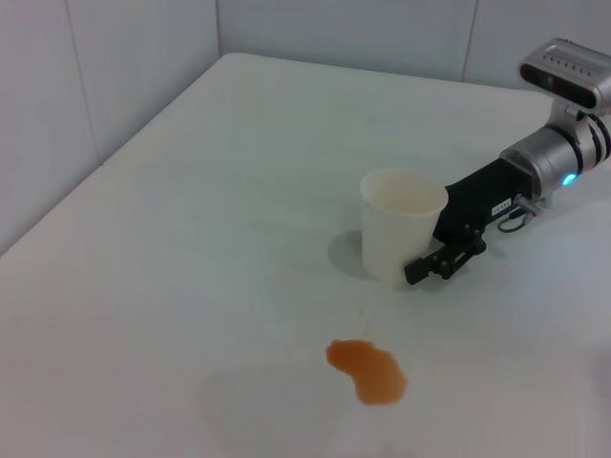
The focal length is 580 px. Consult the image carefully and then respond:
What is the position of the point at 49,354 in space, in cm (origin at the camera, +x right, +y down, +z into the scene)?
(-18.6, 9.1, 43.6)

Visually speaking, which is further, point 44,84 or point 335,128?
point 335,128

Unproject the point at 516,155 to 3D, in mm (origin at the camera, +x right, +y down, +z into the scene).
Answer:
(198, -70, 533)

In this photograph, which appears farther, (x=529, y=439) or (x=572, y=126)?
(x=572, y=126)

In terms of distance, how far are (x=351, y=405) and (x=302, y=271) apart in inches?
5.74

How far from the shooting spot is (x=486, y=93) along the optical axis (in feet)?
2.856

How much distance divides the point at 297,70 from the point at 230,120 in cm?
20.4

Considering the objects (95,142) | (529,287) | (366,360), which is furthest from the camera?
(95,142)

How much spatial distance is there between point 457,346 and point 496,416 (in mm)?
65

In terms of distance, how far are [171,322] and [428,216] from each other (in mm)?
224

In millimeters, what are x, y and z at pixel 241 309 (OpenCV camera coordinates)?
(-48, 65, 482)

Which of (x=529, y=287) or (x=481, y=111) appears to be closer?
(x=529, y=287)

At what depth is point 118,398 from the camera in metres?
0.408

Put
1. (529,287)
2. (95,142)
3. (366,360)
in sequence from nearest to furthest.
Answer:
1. (366,360)
2. (529,287)
3. (95,142)

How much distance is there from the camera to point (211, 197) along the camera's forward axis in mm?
612

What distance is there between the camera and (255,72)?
0.891 metres

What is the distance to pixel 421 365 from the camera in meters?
0.446

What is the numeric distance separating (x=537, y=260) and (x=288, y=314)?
9.84 inches

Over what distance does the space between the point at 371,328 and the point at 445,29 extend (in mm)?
556

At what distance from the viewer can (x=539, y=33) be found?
0.827 metres

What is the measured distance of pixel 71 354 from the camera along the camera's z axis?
43.7 cm

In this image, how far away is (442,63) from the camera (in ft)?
2.907

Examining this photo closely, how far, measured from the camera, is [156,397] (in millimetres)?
410
